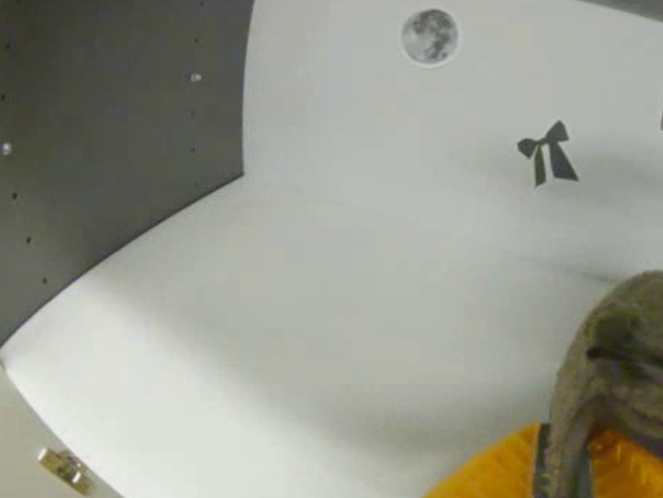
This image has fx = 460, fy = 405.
Point (571, 218) has a depth from the camera of 0.26 metres.
Point (443, 195) sits deeper in the scene than point (555, 83), by 0.08 metres.
Point (244, 45) is farther from the camera than point (658, 378) by 0.24 metres.
The Euclidean distance from point (443, 195) to point (293, 222) measures 0.12 metres.
Point (658, 378) lies at a distance from point (243, 173) of about 0.38 metres.
distance from point (244, 45) to point (555, 83) is roughly 0.25 metres
Point (293, 222) lies at roughly 0.35 metres from the camera.
